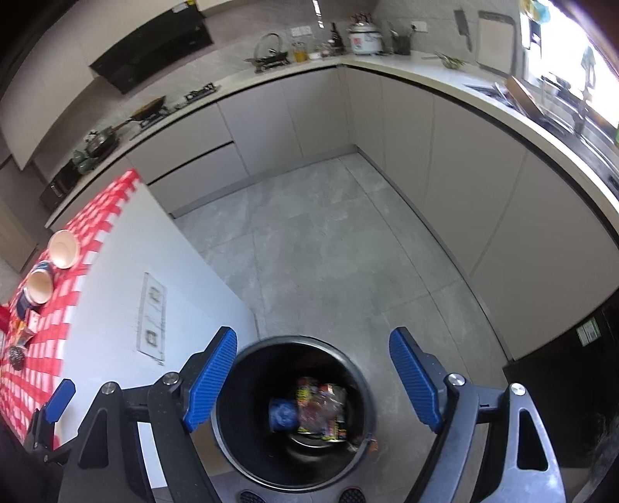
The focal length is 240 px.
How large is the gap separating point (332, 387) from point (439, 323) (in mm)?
716

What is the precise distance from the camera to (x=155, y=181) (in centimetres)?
144.3

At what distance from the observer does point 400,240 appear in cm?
121.2

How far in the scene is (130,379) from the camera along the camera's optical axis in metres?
0.285

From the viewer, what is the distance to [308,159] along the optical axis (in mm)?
1718

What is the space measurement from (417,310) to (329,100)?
1.433 m

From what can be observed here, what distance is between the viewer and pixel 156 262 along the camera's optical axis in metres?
0.487

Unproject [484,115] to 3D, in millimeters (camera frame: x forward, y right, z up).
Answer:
(467, 522, 455)

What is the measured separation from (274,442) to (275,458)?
0.056 m

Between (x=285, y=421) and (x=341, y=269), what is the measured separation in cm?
86.0

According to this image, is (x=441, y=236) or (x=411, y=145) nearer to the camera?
(x=411, y=145)

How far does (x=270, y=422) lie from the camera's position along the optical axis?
40.1 cm

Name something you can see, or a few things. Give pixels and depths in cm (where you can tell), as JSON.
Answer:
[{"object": "red checked cloth", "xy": [23, 372]}, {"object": "dark appliance", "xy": [573, 368]}, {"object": "dark round trash bin", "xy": [359, 381], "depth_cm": 28.6}]

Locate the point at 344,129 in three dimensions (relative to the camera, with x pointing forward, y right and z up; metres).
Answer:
(1.563, 0.242, 1.028)

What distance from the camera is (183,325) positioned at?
52.4 cm

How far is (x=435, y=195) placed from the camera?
3.196ft

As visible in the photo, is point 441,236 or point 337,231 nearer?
point 441,236

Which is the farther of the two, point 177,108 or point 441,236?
point 177,108
